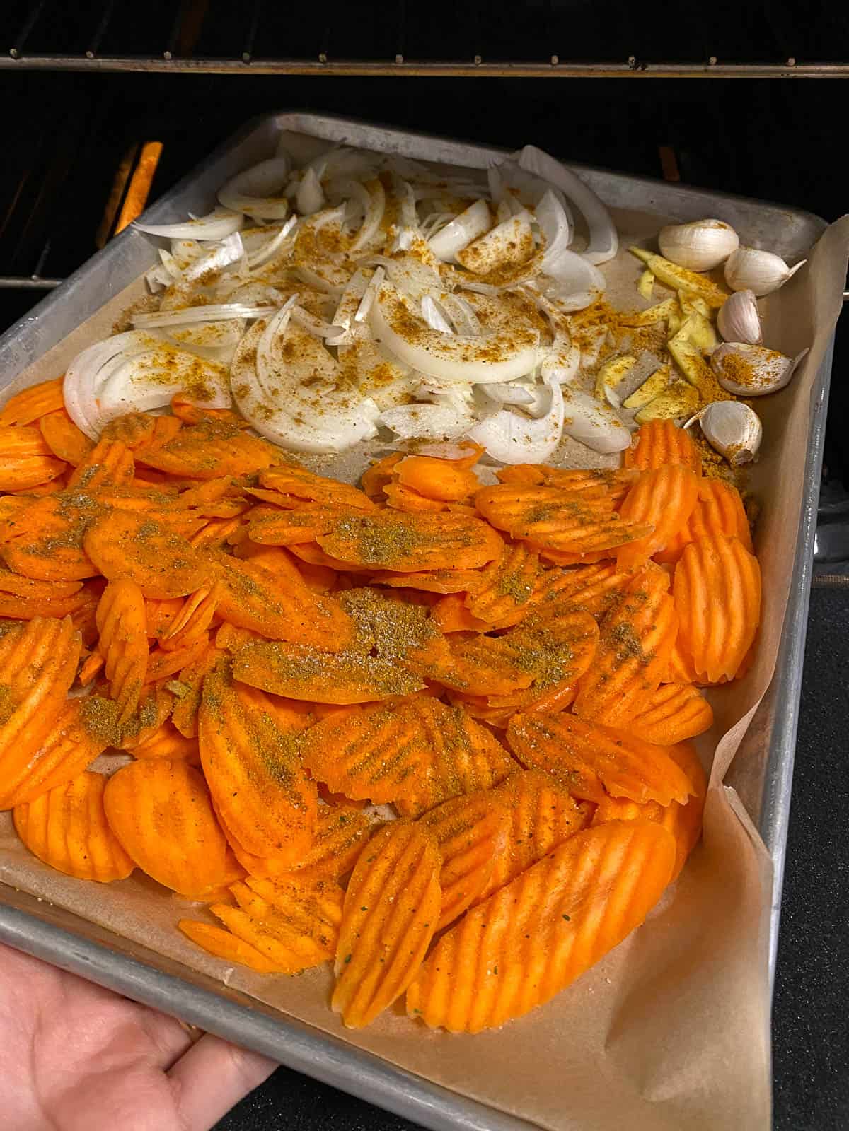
As the crow flies, the crinkle cut carrot slice at (x=543, y=927) to the unpeeled garlic clove at (x=752, y=369) is 26.1 cm.
When the onion slice with spice at (x=451, y=346) and the crinkle cut carrot slice at (x=543, y=927) are compared by camera distance, the farther is the onion slice with spice.
Measured point to point, the onion slice with spice at (x=451, y=346) and the spot at (x=652, y=312) are 9.9 cm apart.
Measured from the camera, the unpeeled garlic clove at (x=752, y=369) is 57.3 cm away.
The spot at (x=572, y=820) has a depth from the camera of 44.6 cm.
Of the two, the spot at (x=652, y=312) and the spot at (x=585, y=865), the farther is the spot at (x=652, y=312).
The spot at (x=78, y=224) lies at roughly 70.5 cm from the camera.
